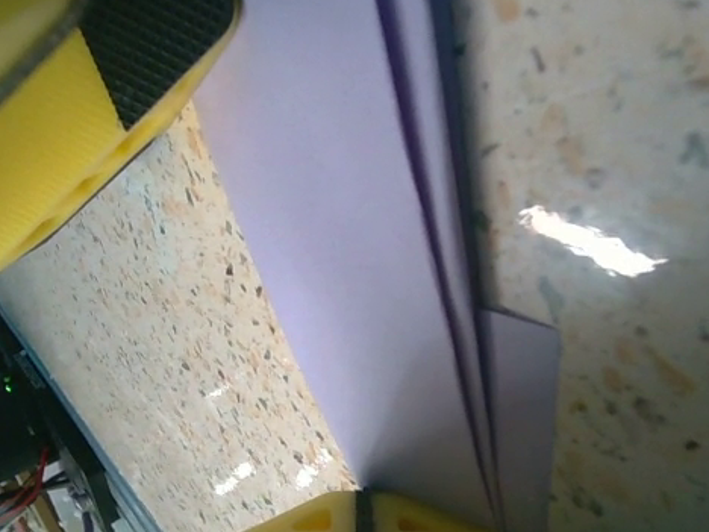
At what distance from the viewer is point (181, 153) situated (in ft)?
0.34

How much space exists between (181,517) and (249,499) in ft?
0.28

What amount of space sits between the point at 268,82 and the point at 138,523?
28.9 centimetres

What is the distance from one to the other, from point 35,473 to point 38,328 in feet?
0.45

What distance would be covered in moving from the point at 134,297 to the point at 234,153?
0.276 feet

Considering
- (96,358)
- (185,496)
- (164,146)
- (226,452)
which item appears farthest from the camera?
(96,358)

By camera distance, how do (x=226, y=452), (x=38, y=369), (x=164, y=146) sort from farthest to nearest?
(x=38, y=369), (x=226, y=452), (x=164, y=146)

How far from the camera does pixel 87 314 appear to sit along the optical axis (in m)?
0.21

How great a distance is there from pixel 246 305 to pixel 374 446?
0.04 meters

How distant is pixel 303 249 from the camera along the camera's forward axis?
8.2 cm

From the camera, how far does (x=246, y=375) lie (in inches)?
4.60

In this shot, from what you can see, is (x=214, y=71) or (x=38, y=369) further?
(x=38, y=369)

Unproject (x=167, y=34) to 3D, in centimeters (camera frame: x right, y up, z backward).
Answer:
(-2.3, 2.8, -7.4)

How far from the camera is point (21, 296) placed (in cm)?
31.1

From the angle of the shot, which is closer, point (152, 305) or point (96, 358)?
point (152, 305)

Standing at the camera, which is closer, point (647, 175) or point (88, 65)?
point (647, 175)

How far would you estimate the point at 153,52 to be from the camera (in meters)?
0.07

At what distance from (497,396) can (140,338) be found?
0.419ft

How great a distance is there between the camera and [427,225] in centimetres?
6.2

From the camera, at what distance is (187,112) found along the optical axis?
0.10 metres

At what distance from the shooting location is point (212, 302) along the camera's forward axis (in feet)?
0.38

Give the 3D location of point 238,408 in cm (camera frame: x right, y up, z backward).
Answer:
(-2.5, -3.1, -12.7)

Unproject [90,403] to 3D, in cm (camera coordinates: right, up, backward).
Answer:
(-12.3, -6.4, -27.2)
